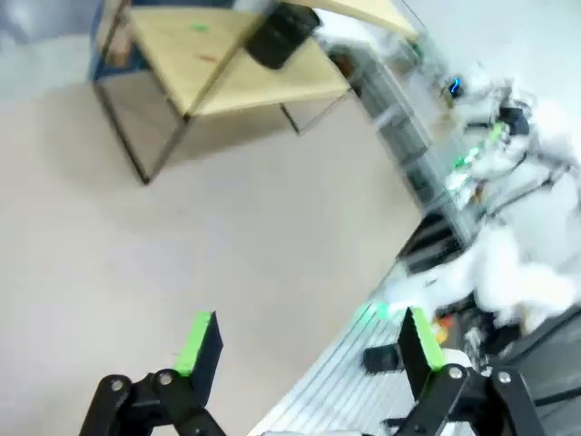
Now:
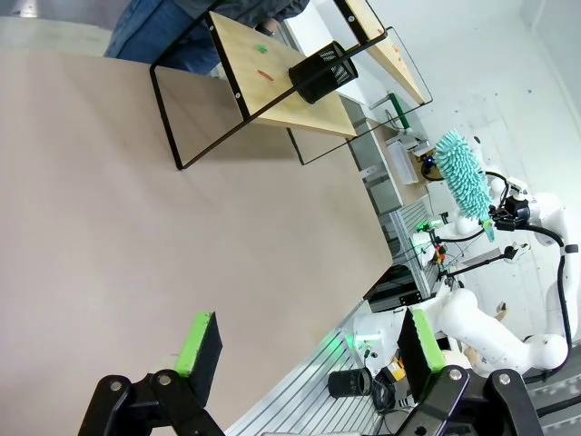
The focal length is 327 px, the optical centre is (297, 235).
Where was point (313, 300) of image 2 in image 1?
[325, 286]
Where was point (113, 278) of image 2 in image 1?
[88, 322]
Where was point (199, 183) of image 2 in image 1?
[169, 192]
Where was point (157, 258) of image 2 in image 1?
[131, 289]
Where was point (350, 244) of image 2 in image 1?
[367, 211]
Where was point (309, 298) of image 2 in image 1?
[319, 286]
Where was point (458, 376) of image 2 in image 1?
on the gripper
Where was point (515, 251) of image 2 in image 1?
[552, 182]
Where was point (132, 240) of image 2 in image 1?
[100, 277]
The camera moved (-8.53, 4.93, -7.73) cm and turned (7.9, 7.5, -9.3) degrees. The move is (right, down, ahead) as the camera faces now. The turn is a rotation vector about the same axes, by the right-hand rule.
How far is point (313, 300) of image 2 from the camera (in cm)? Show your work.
Match in image 1: (325, 286)
Lens distortion: small
With the camera's turn undone = (325, 286) rotated by (-7.9, -7.5, 9.3) degrees = (270, 334)
Shift in x = 270 - 313 = -43 px
Pixels from centre = 270 - 297 = -27 px
Depth = (focal length × move right - pixels from centre × move ahead) / shift = (327 × (-8.53) - (-27) × (-7.73)) / (-43) = (-2789.31 - 208.71) / (-43) = -2998.02 / (-43) = 69.7 cm
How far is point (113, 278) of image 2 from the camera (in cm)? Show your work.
Match in image 1: (88, 322)
Lens distortion: too large to triangulate
Depth by eye ≈ 35.8 cm
